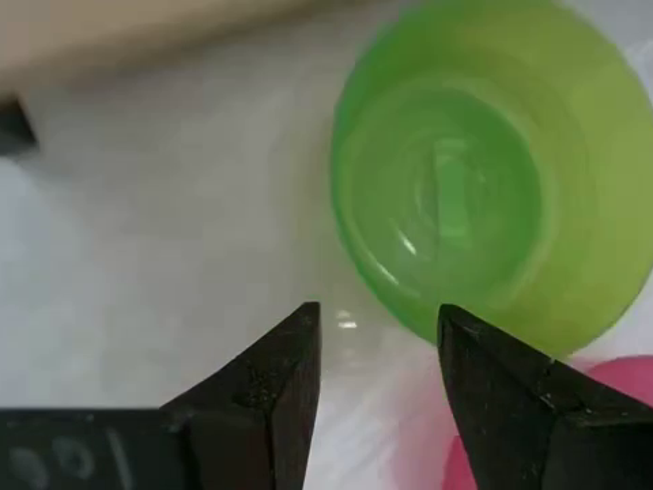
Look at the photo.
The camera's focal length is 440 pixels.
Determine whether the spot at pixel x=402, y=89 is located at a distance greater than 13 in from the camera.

No.

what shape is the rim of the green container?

its rim is round.

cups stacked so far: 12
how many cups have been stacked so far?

12 cups

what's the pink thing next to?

it's next to the green cup or bowl, partly behind the gripper.

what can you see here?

there's a green cup or bowl, something pink, a tan edge, a small dark object and the black gripper on a pale surface.

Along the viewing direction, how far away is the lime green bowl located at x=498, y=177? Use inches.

7.4

